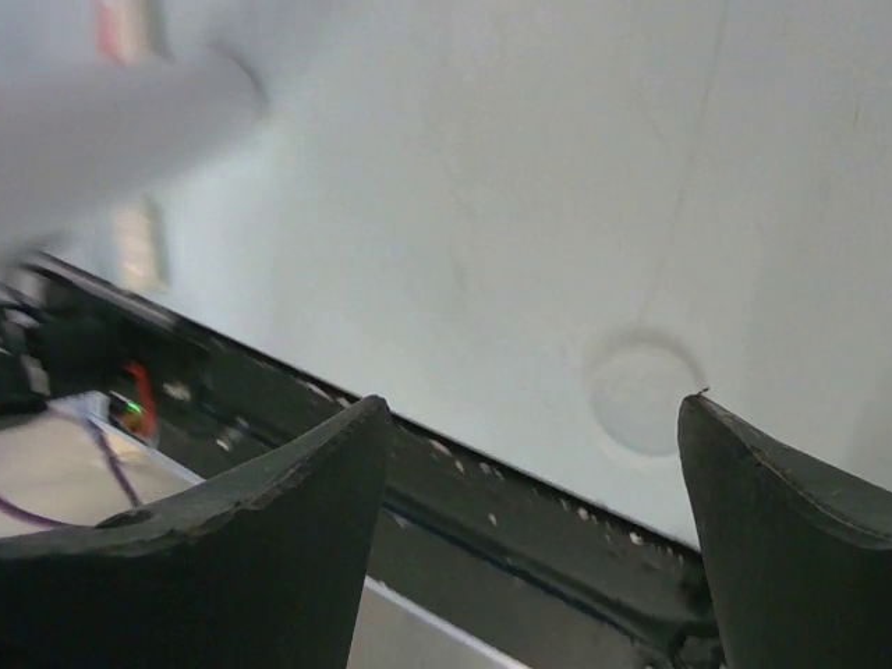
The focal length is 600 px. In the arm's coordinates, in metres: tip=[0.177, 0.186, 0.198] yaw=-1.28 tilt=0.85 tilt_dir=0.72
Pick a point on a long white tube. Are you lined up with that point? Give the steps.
Long white tube: at (59, 142)
Spot straight below the gripper: (686, 328)
Gap right in the image ≈ -0.279 m
Gap up in the image ≈ 0.096 m
Image right, in the arm's axes = (cos(yaw), sin(yaw)) = (cos(-1.28), sin(-1.28)) = (0.287, -0.958)
Image up, in the arm's axes = (-sin(yaw), cos(yaw)) = (0.958, 0.287)
Move = gap right × image right + gap up × image up = -0.279 × (0.287, -0.958) + 0.096 × (0.958, 0.287) = (0.012, 0.295) m
Goal = tip + move = (0.177, 0.186) + (0.012, 0.295) = (0.189, 0.481) m
Length of the move = √(0.012² + 0.295²) = 0.295 m
Lined up (within 0.02 m)? 0.295 ≥ 0.02, so no
